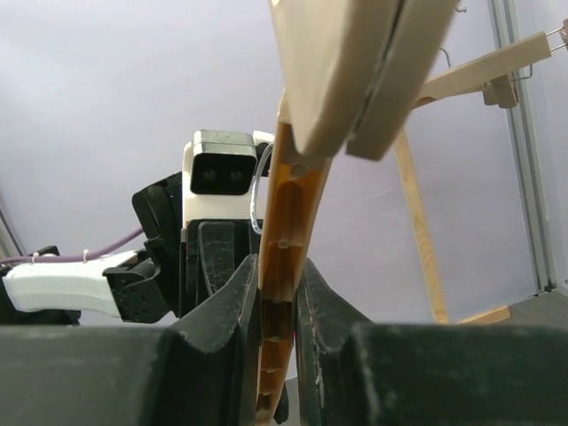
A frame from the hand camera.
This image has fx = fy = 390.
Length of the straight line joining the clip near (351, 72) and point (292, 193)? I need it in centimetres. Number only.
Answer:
3.6
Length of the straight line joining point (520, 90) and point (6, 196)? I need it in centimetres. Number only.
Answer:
100.7
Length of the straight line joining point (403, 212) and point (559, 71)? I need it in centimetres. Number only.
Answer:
36.0
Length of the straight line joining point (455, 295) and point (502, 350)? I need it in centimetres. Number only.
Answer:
90.3
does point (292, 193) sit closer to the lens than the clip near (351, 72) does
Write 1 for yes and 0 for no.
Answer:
0
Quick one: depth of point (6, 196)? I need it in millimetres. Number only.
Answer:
732
